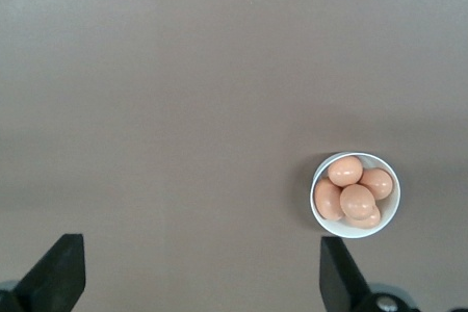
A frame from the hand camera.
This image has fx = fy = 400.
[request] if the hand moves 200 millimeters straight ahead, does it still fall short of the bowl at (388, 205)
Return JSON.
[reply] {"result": true}
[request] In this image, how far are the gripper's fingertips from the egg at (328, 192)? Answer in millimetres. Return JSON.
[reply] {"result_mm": 392}
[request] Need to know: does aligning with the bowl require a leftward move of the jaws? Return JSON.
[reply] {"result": false}
